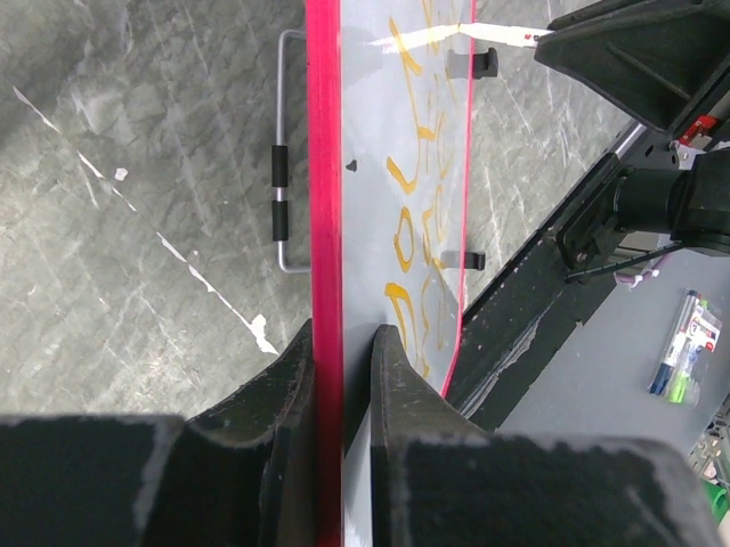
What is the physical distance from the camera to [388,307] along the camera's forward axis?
14.9 cm

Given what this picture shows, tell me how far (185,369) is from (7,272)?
11.1cm

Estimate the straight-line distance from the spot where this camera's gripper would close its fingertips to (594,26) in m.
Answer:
0.199

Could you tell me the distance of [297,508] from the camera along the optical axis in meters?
0.082

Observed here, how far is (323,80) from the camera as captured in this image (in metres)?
0.096

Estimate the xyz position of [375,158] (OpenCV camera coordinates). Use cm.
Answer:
(0.3, -3.0, 12.7)

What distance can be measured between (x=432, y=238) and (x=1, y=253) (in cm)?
22.2

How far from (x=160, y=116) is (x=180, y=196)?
4.6cm

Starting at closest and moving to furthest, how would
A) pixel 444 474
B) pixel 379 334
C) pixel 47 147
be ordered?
pixel 444 474, pixel 379 334, pixel 47 147

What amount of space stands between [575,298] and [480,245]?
0.487ft

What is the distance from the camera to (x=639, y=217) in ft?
1.551

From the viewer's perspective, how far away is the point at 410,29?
161mm

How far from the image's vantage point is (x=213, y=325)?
0.320 metres

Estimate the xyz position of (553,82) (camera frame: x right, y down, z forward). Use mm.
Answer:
(170, -172, 440)

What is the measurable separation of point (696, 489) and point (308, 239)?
0.320m

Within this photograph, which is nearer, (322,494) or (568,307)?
(322,494)

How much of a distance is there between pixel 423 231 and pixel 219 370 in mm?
189

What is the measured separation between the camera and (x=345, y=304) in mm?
108

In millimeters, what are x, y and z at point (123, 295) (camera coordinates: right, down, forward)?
(-141, 13, 289)

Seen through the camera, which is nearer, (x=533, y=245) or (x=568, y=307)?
(x=533, y=245)

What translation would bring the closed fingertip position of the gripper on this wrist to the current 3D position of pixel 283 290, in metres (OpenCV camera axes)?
(-0.052, -0.007, 0.192)

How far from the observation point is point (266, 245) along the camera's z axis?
12.95 inches

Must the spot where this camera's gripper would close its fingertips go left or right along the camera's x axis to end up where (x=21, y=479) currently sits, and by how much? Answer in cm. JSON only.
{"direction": "left", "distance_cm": 1.9}

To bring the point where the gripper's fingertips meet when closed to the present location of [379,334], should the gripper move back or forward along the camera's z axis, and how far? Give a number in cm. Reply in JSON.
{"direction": "back", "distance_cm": 1.9}

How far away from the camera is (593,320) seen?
52.8 centimetres

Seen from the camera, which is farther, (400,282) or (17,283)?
(17,283)

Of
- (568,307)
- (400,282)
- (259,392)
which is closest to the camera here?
(259,392)
